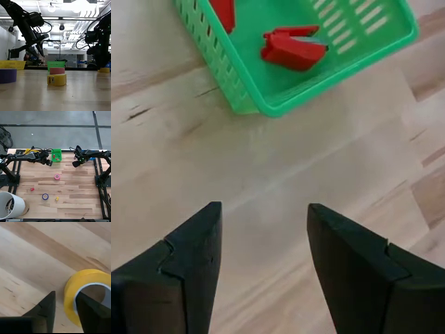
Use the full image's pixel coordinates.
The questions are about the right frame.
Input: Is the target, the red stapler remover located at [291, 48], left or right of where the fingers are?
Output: Pretty sure it's right.
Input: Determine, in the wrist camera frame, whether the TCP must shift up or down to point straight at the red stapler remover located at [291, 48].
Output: The answer is up.
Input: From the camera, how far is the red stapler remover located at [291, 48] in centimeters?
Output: It's about 18.6 centimeters away.
